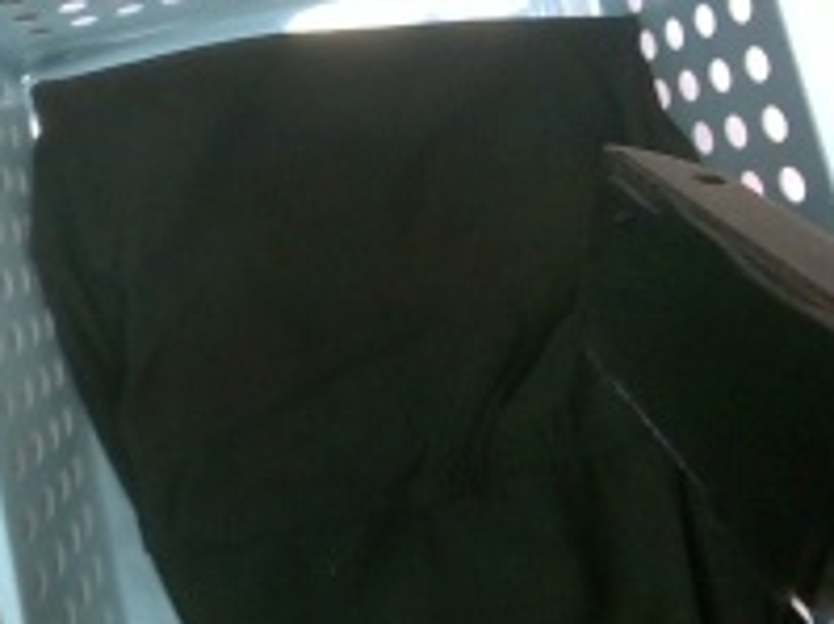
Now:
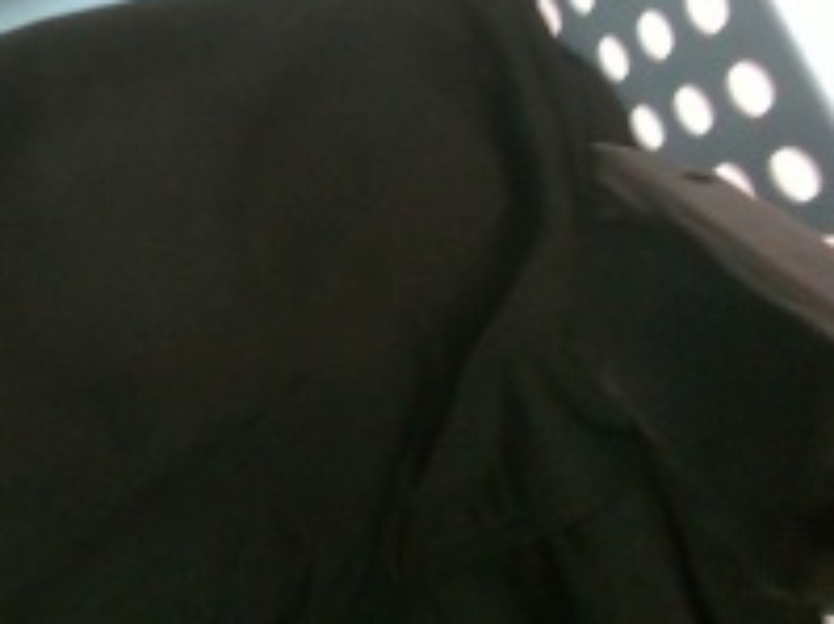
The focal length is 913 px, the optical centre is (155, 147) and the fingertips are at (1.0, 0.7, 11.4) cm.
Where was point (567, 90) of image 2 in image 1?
[659, 138]
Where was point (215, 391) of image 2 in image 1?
[371, 321]
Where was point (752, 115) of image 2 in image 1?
[773, 141]
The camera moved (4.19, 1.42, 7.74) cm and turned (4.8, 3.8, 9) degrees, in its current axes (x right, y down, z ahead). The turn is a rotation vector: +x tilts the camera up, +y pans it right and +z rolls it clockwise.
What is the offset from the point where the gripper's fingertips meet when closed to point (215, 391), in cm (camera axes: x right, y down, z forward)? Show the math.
Match in image 1: (371, 321)
Lens distortion: small
Without the rotation = (371, 321) rotated by (-4.8, -3.8, -9) degrees = (342, 367)
Shift in x = 342 - 215 = 127 px
Pixels from centre = 342 - 155 = 187 px
Depth = (focal length × move right - pixels from centre × move ahead) / shift = (913 × 4.19 - 187 × 7.74) / 127 = (3825.47 - 1447.38) / 127 = 2378.09 / 127 = 18.7 cm
Right of the camera = (x - centre x) × depth / focal length = (215 - 155) × 18.7 / 913 = 1.2 cm
Down from the camera = (y - centre y) × depth / focal length = (391 - 147) × 18.7 / 913 = 5.0 cm
Offset = (right, down, depth) - fingertips = (1.2, 5.0, 18.7) - (1.0, 0.7, 11.4) = (0.2, 4.3, 7.3) cm
If I closed now, would that point be between the fingertips? no
